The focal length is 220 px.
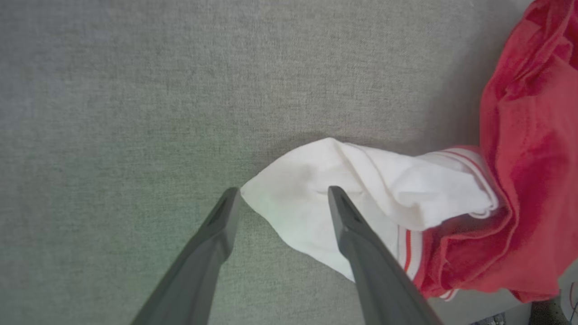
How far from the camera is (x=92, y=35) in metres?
0.111

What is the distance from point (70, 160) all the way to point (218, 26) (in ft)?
0.347

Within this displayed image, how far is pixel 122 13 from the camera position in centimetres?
11.3

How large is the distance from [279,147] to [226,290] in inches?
3.72

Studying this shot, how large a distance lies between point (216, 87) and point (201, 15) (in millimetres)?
41

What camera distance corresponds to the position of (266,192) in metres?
0.124

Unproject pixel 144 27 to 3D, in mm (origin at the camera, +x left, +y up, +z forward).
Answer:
(76, 68, 115)

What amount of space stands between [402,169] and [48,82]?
0.622 ft

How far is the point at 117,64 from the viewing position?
0.113 meters

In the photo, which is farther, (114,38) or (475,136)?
(475,136)

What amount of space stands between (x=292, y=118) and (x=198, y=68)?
2.32 inches

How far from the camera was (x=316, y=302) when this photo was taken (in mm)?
151

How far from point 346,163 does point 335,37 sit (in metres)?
0.079

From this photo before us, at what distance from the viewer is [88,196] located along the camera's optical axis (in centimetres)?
11.3

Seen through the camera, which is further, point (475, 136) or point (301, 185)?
point (475, 136)

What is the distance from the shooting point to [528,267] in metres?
0.119

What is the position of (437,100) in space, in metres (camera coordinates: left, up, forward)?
(-0.105, 0.038, 0.153)

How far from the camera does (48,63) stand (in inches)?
4.23

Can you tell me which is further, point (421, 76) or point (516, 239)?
point (421, 76)

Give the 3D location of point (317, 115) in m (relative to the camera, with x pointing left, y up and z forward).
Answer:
(-0.018, 0.024, 0.136)

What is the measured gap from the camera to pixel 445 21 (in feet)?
0.502
